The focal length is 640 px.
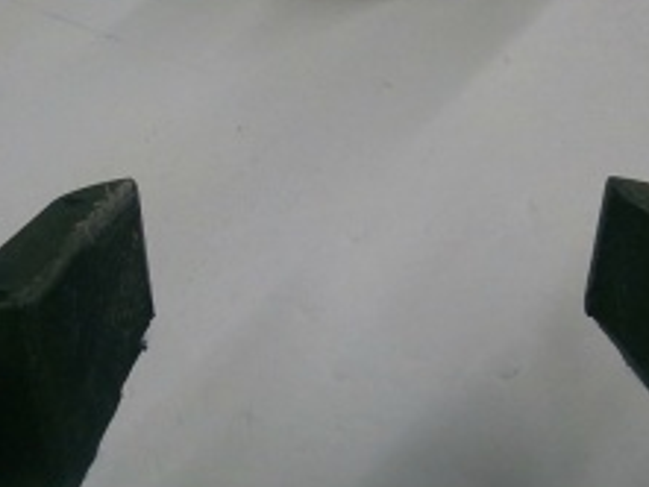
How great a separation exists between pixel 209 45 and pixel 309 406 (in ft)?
0.541

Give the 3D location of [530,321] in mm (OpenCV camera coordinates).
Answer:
(46, 18, 142)

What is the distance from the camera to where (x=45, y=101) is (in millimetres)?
264

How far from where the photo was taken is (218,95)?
23.1 centimetres

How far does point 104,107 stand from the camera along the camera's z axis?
0.813 ft

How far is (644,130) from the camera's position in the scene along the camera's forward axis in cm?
16.6

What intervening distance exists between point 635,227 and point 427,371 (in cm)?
6.2

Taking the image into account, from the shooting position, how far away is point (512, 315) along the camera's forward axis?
14.3 centimetres

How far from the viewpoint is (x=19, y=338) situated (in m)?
0.071

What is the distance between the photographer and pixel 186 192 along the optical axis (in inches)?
7.98

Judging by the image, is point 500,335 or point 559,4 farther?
point 559,4

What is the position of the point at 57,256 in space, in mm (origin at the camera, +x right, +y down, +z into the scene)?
(-34, 2, 82)

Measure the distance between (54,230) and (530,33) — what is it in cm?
16.7

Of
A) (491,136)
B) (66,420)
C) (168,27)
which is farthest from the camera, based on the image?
(168,27)

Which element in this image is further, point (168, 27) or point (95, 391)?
point (168, 27)

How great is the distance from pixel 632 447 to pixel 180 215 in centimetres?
13.7

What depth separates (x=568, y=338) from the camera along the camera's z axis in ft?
0.447

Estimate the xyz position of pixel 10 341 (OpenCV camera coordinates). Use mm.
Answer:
(-35, 11, 72)

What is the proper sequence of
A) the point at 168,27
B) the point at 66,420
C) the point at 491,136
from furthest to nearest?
the point at 168,27, the point at 491,136, the point at 66,420

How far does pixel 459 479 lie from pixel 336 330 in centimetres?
4.6

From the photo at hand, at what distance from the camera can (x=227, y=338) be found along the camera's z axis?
0.162 metres

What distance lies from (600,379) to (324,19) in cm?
16.9

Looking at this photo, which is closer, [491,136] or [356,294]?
[356,294]
